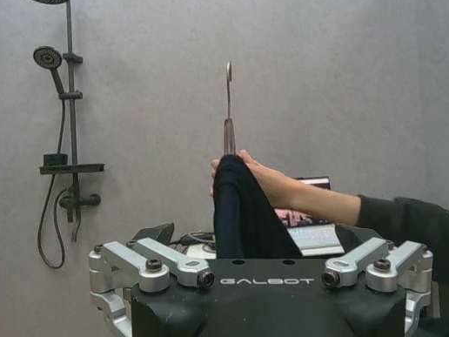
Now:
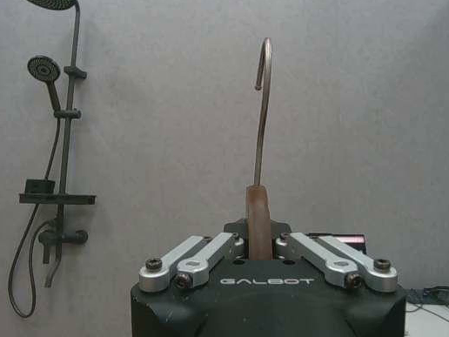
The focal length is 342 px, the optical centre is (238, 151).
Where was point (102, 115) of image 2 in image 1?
[101, 94]
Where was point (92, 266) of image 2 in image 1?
[108, 222]
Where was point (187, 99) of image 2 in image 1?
[174, 75]
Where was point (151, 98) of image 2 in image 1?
[143, 77]
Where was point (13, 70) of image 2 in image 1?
[15, 59]
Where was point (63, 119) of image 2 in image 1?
[67, 100]
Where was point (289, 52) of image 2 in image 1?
[259, 28]
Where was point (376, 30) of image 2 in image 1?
[332, 4]
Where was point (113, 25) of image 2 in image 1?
[101, 13]
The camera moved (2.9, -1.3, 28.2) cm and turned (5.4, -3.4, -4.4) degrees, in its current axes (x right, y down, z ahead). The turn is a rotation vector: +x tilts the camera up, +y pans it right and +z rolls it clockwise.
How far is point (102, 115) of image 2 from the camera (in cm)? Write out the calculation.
In image 1: (101, 94)
Lens distortion: small
Without the rotation = (101, 94) rotated by (-5.4, 3.4, 4.4) degrees = (129, 118)
Shift in x = 129 - 102 = 27 px
Pixels from centre = 129 - 238 = -109 px
Depth = (focal length * move right - pixels from centre * move ahead) / shift = (342 * 2.9 - (-109) * 28.2) / 27 = (991.8 - (-3073.8)) / 27 = 4065.6 / 27 = 150.6 cm
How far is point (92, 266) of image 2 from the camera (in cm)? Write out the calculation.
In image 1: (108, 222)
Lens distortion: small
Without the rotation = (108, 222) rotated by (-5.4, 3.4, 4.4) degrees = (122, 245)
Shift in x = 122 - 92 = 30 px
Pixels from centre = 122 - 238 = -116 px
Depth = (focal length * move right - pixels from centre * move ahead) / shift = (342 * 2.9 - (-116) * 28.2) / 30 = (991.8 - (-3271.2)) / 30 = 4263 / 30 = 142.1 cm
